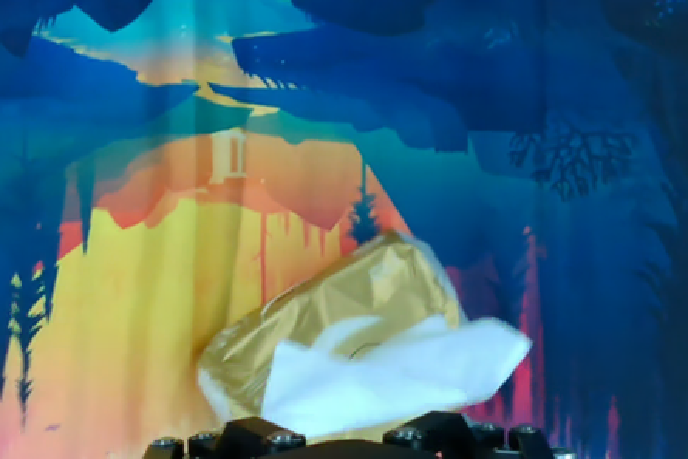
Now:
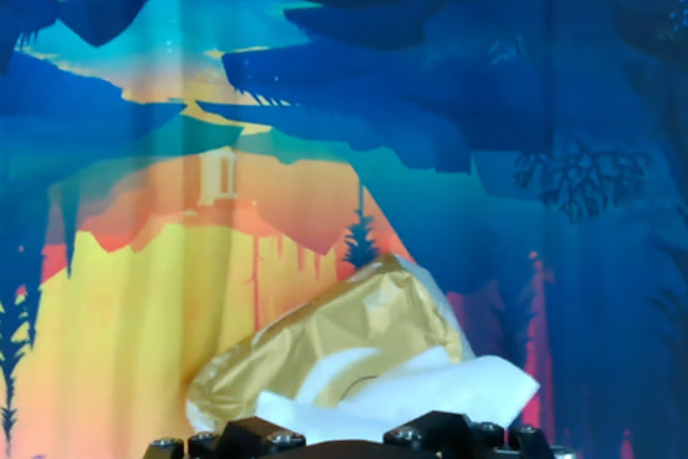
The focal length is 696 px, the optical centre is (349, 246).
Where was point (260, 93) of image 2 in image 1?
[268, 76]
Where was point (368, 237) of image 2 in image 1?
[371, 213]
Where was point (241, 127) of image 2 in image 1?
[251, 109]
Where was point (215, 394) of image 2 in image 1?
[226, 363]
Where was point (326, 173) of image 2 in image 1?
[331, 153]
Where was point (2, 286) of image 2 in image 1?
[20, 262]
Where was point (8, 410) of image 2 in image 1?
[24, 381]
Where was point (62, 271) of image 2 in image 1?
[78, 247]
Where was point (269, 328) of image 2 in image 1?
[277, 300]
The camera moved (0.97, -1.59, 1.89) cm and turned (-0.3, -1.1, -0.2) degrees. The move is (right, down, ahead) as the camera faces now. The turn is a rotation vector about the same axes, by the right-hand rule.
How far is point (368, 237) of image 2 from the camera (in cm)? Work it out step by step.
Same point in image 1: (371, 213)
Lens distortion: small
With the camera's turn undone = (371, 213) rotated by (0.3, 1.1, 0.2) degrees = (385, 209)
Parallax in y = 209 - 237 = -28 px
Pixels from centre = 209 - 246 = -37 px
Depth = (focal length · move down - pixels from centre · move ahead) / parallax = (696 · (-1.59) - (-37) · 1.89) / (-28) = (-1106.64 - (-69.93)) / (-28) = -1036.71 / (-28) = 37.0 cm
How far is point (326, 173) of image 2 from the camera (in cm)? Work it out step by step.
Same point in image 1: (331, 153)
Lens distortion: small
With the camera's turn undone = (331, 153) rotated by (0.3, 1.1, 0.2) degrees = (345, 149)
Parallax in y = 149 - 173 = -24 px
Pixels from centre = 149 - 246 = -97 px
Depth = (focal length · move down - pixels from centre · move ahead) / parallax = (696 · (-1.59) - (-97) · 1.89) / (-24) = (-1106.64 - (-183.33)) / (-24) = -923.31 / (-24) = 38.5 cm
